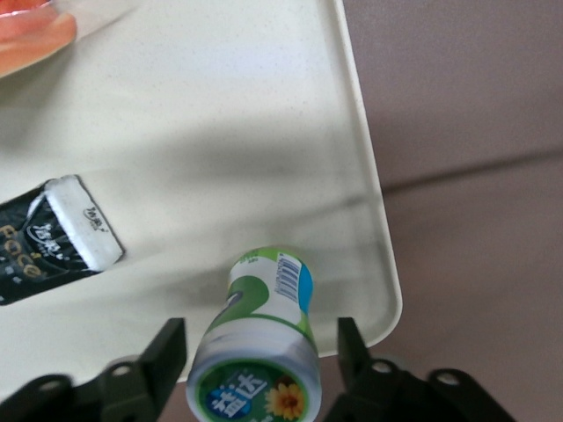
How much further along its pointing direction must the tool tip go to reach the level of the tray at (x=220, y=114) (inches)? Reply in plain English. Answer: Only counting the approach direction, the tray at (x=220, y=114) is forward of the fingertip plane by 1.2 in.
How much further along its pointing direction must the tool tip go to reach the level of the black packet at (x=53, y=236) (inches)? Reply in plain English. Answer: Only counting the approach direction, the black packet at (x=53, y=236) is forward of the fingertip plane by 1.0 in.
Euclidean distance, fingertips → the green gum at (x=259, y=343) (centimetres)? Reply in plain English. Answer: Distance from the claw tips to the green gum at (x=259, y=343) is estimated at 3.0 cm.
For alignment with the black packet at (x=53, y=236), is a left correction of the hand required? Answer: Yes.
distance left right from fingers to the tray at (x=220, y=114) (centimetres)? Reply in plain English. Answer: Lining my fingers up with the tray at (x=220, y=114) takes a sideways move of 2.3 cm to the left.
